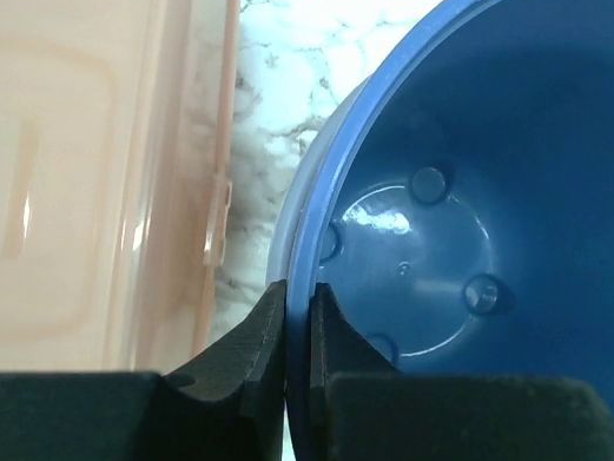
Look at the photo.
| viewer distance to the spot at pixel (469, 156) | 0.25 m |
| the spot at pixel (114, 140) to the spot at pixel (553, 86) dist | 0.23 m |
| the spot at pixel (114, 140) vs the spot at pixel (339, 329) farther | The spot at pixel (114, 140) |
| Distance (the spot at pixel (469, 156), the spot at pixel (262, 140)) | 0.28 m |
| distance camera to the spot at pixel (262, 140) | 0.49 m |
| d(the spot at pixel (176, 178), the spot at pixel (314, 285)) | 0.19 m |
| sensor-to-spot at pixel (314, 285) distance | 0.12 m |
